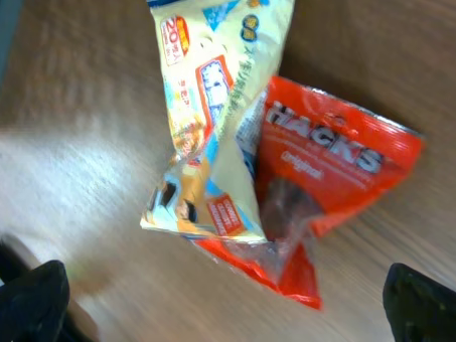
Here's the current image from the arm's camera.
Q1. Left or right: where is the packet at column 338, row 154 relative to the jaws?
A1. right

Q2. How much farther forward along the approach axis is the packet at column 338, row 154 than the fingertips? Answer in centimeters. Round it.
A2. 14 centimeters

